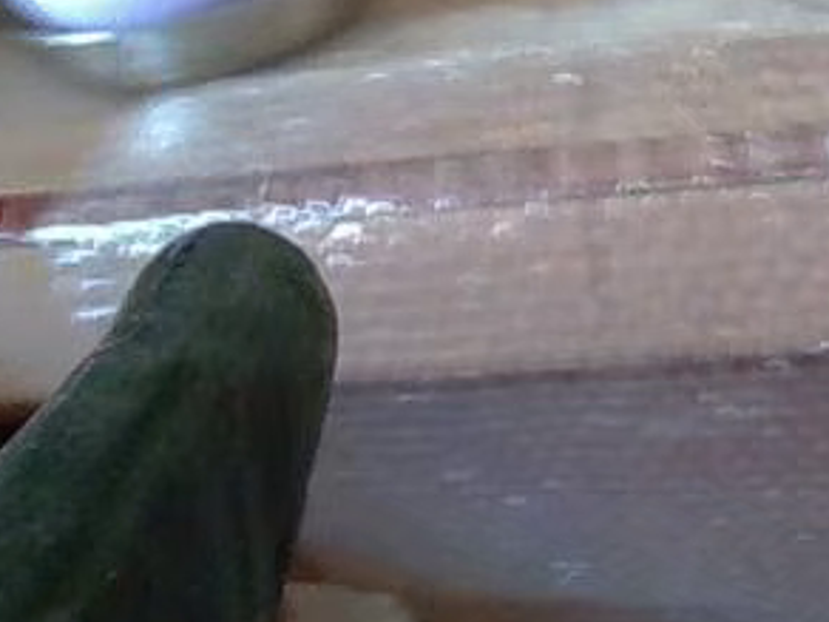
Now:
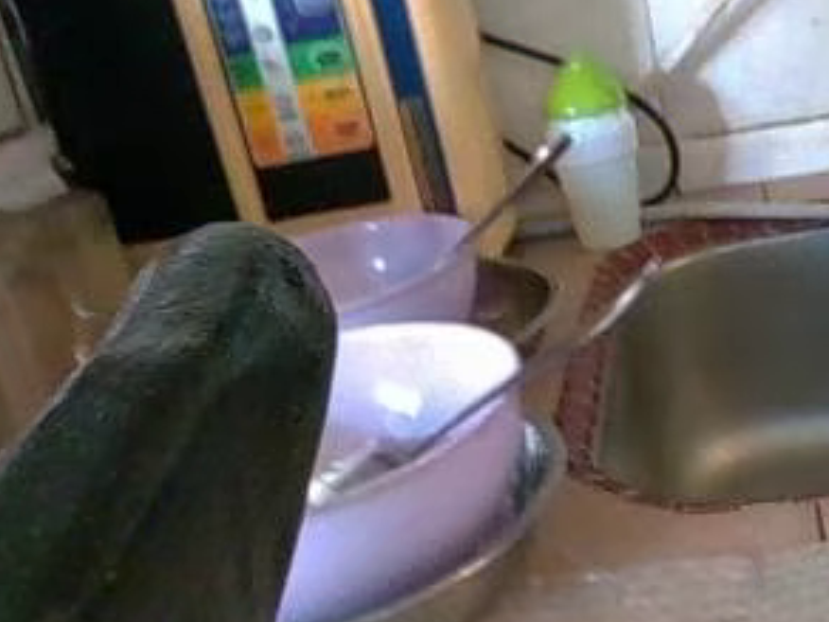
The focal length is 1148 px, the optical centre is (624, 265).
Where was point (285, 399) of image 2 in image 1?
on the gripper
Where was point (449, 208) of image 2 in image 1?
out of view
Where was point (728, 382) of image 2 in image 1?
out of view
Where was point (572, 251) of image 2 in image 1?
out of view
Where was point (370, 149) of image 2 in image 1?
out of view
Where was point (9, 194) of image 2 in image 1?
out of view
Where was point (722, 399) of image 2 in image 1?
out of view
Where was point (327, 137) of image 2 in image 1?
out of view
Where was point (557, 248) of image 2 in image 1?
out of view
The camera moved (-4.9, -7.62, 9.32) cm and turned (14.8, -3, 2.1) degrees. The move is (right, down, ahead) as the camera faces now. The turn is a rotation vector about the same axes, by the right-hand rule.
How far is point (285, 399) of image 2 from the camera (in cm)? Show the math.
In image 1: it moves with the camera, so can't triangulate
Depth ≈ 8.8 cm
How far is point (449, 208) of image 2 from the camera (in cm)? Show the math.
In image 1: out of view, so can't triangulate
Depth ≈ 62.9 cm
